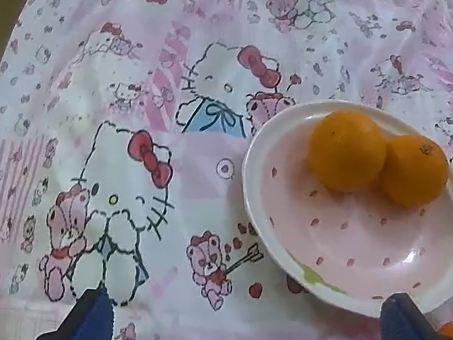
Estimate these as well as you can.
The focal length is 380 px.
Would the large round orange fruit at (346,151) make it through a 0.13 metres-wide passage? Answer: yes
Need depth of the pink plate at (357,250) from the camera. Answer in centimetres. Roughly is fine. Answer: 28 centimetres, roughly.
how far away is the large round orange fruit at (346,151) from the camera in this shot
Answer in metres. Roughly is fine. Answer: The large round orange fruit at (346,151) sits about 0.27 metres away.
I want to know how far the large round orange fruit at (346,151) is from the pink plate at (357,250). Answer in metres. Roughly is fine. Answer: roughly 0.08 metres
